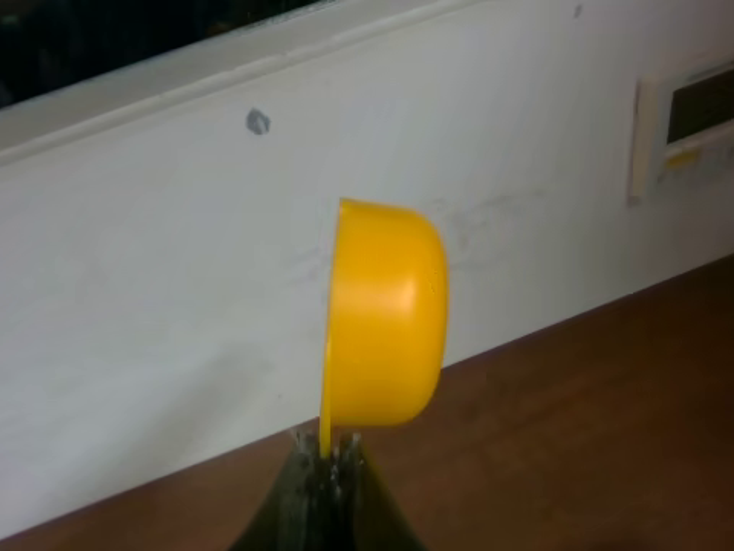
What's the distance from my viewpoint to the spot at pixel [505, 35]?
A) 40.7 cm
B) 24.0 cm
C) 69.0 cm
Answer: A)
How much more depth does the spot at pixel [713, 331] have than the spot at pixel [303, 25]?
A) 5.4 cm
B) 17.2 cm
C) 3.1 cm
D) 9.7 cm
Answer: B)
how far away is the spot at pixel [332, 189] from the camera in this shot
A) 42.9 cm
B) 20.9 cm
C) 10.2 cm
D) 5.0 cm
Answer: A)
